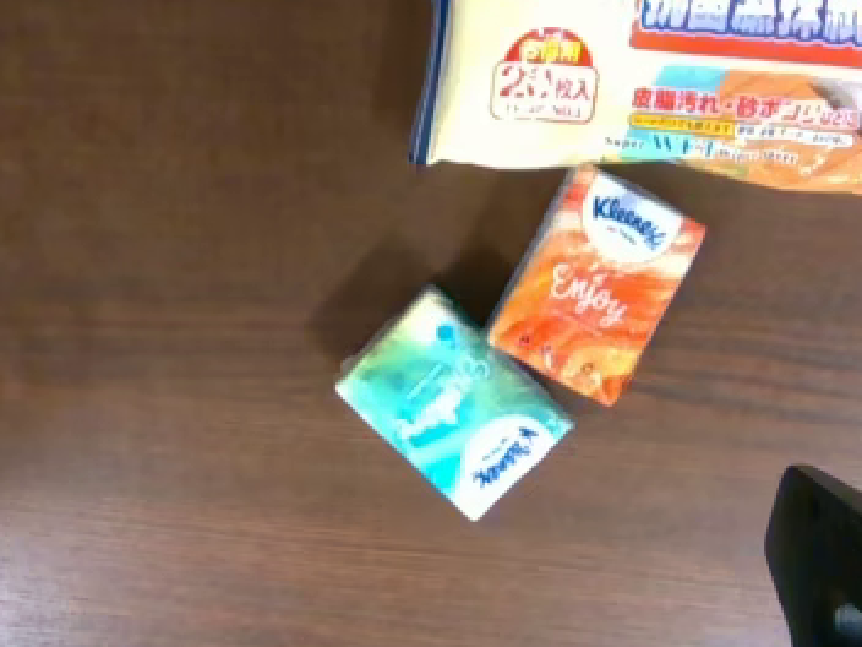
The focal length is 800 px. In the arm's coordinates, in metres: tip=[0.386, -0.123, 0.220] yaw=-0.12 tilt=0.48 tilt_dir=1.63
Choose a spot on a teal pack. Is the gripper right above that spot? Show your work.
Teal pack: at (471, 420)
Where the gripper would land: (430, 333)
Gap right in the image ≈ 0.016 m
Gap up in the image ≈ -0.031 m
Image right, in the arm's axes = (cos(yaw), sin(yaw)) = (cos(-0.12), sin(-0.12)) = (0.993, -0.120)
Image up, in the arm's axes = (-sin(yaw), cos(yaw)) = (0.120, 0.993)
Move = gap right * image right + gap up * image up = 0.016 * (0.993, -0.120) + (-0.031) * (0.120, 0.993) = (0.012, -0.033) m
Target = tip + move = (0.386, -0.123) + (0.012, -0.033) = (0.398, -0.156) m
Length of the move = sqrt(0.012^2 + (-0.033)^2) = 0.035 m
Lined up (within 0.02 m)? 0.035 >= 0.02, so no
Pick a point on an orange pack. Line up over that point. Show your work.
Orange pack: at (613, 248)
Where the gripper would land: (430, 333)
Gap right in the image ≈ 0.066 m
Gap up in the image ≈ 0.032 m
Image right, in the arm's axes = (cos(yaw), sin(yaw)) = (cos(-0.12), sin(-0.12)) = (0.993, -0.120)
Image up, in the arm's axes = (-sin(yaw), cos(yaw)) = (0.120, 0.993)
Move = gap right * image right + gap up * image up = 0.066 * (0.993, -0.120) + 0.032 * (0.120, 0.993) = (0.069, 0.024) m
Target = tip + move = (0.386, -0.123) + (0.069, 0.024) = (0.455, -0.099) m
Length of the move = sqrt(0.069^2 + 0.024^2) = 0.073 m
Already lined up (within 0.02 m)? 0.073 >= 0.02, so no
